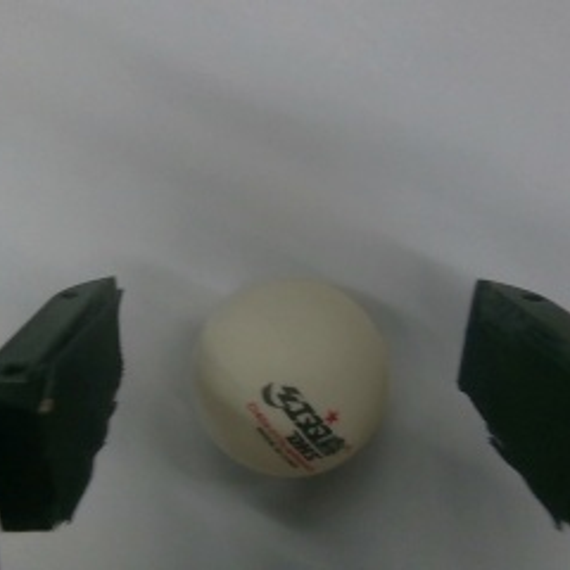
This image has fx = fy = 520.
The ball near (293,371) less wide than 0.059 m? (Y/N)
Y
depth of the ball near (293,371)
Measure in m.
0.090 m
